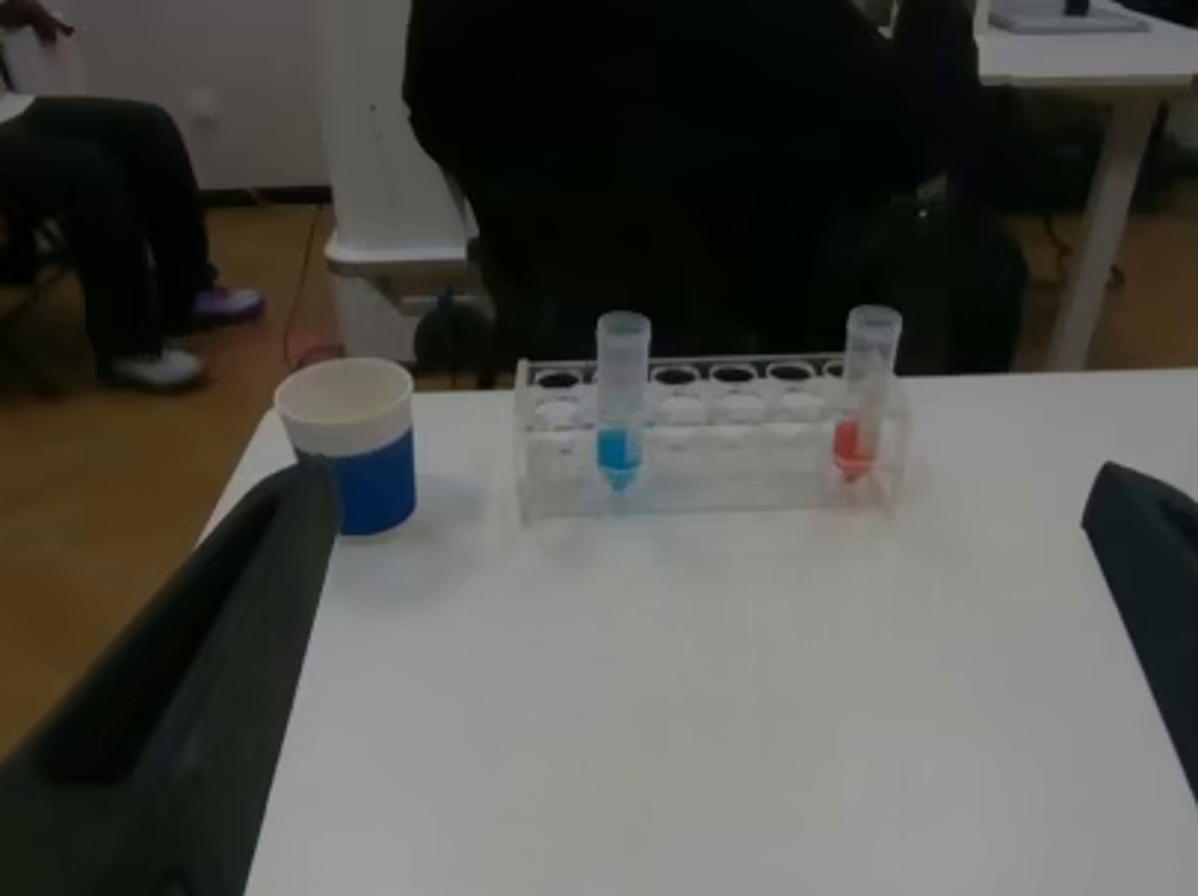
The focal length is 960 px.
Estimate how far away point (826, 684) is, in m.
0.487
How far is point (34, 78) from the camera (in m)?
2.762
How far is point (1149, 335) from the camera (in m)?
2.408
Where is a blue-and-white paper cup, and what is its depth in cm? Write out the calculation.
Pixel: (341, 400)
Edge pixels: (343, 359), (348, 533)
Apparent span = √((348 − 343)² + (533 − 359)²) = 174 px
True span ≈ 10.4 cm
Depth = focal length × true span / apparent span = 960 × 10.4 / 174 = 57.4 cm
